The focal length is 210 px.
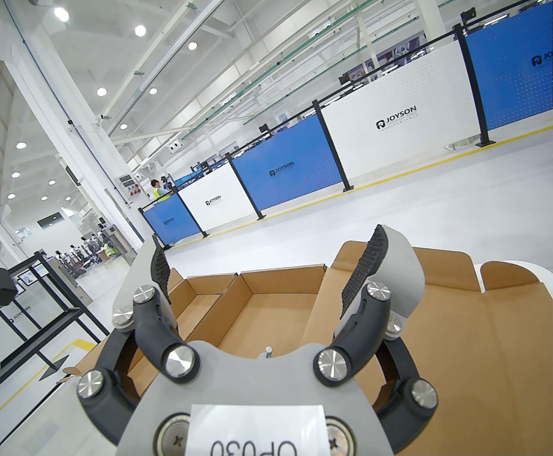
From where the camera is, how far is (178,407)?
49mm

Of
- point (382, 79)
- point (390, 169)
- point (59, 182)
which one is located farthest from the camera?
point (59, 182)

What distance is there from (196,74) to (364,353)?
541.2cm

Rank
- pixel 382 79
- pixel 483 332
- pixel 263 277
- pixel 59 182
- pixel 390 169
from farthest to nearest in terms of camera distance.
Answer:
pixel 59 182 > pixel 390 169 > pixel 382 79 > pixel 263 277 > pixel 483 332

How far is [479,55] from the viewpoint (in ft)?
5.80

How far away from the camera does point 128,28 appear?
2798 millimetres

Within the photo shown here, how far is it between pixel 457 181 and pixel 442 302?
77.03 inches

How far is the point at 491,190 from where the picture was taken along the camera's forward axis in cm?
139.1

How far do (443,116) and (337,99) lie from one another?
1.10m

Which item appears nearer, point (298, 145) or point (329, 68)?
point (298, 145)

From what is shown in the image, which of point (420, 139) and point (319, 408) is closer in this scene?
point (319, 408)

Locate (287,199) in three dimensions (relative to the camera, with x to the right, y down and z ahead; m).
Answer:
(0.134, -0.190, 2.831)

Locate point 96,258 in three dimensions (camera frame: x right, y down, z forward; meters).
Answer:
(-3.366, 0.850, 3.655)

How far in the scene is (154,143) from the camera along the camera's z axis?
4.76m

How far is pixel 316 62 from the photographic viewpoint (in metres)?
4.29

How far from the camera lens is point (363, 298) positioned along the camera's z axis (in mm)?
75

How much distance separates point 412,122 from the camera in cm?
216.1

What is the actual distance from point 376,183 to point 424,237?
1197 mm

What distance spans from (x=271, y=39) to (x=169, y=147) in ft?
10.37

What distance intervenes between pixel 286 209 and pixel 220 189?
3.291ft

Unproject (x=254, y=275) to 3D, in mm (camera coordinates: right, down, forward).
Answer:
(-53, 144, 477)

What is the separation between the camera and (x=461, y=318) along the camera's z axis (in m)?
0.24
